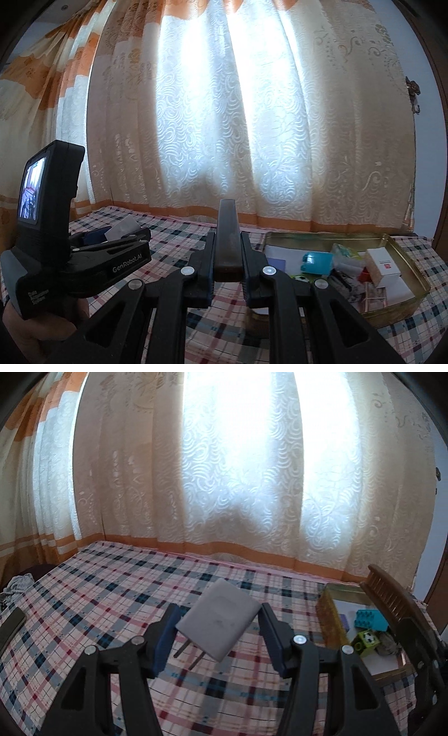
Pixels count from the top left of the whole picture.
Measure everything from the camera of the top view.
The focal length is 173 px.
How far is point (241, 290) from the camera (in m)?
0.24
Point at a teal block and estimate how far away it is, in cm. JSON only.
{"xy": [316, 260], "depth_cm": 20.5}
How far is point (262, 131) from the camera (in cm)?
37.1
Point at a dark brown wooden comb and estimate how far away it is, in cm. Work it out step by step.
Position in the image: (227, 224)
Opposite edges: (215, 240), (241, 240)
Span in pixels = 241 - 215 = 26 px
Actual span ≈ 1.6 cm
Depth = focal length · actual span / span in pixels = 173 · 1.6 / 26 = 10.6 cm
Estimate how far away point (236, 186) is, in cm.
42.8
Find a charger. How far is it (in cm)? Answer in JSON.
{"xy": [123, 225], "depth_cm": 18.6}
